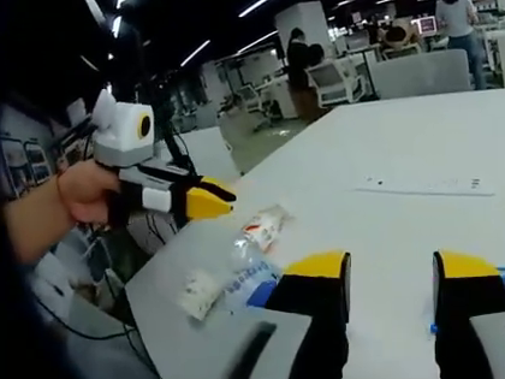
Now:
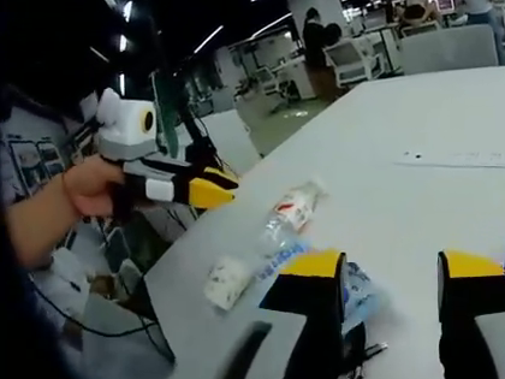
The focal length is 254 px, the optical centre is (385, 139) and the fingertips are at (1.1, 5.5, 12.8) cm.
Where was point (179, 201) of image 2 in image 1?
[173, 212]
